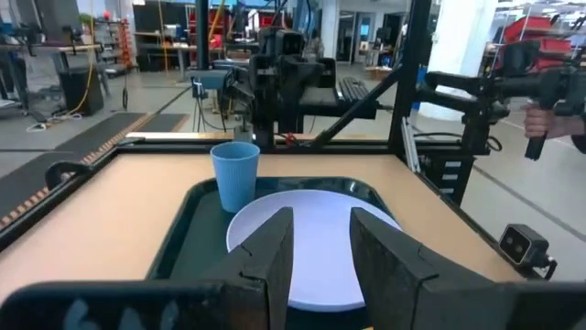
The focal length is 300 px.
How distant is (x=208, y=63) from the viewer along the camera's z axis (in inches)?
47.22

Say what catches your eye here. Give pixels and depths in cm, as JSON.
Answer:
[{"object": "plate", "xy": [320, 206], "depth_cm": 57.2}]

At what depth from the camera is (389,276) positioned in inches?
2.81

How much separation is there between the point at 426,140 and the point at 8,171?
130.54 inches

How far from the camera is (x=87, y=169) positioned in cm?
66.5

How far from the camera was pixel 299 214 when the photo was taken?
55.2 cm

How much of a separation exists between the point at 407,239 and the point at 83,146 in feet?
12.195

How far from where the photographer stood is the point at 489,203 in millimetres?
2642

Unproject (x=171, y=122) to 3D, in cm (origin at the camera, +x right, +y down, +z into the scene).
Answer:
(-156.6, -57.7, 373.8)

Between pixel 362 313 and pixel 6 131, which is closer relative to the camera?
pixel 362 313

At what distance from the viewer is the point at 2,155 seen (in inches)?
111.33

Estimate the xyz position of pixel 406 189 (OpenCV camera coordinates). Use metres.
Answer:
(0.269, 0.051, 0.714)

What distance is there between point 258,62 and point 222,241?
33.1 cm

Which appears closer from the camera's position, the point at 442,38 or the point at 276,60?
the point at 276,60

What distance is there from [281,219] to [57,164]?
748mm

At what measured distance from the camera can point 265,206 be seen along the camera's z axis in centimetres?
53.9

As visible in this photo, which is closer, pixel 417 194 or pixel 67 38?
pixel 417 194

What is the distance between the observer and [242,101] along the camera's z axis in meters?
0.756
